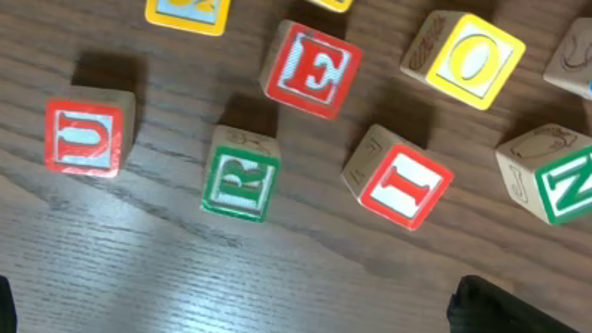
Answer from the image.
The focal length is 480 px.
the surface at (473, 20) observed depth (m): 0.189
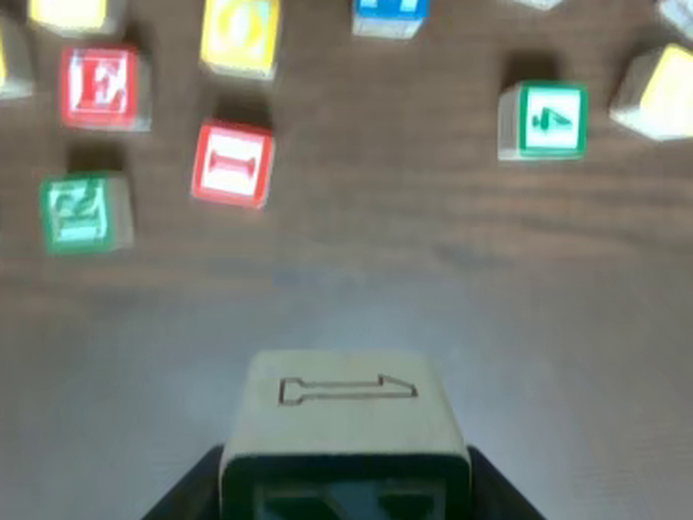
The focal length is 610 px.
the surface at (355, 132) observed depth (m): 0.287
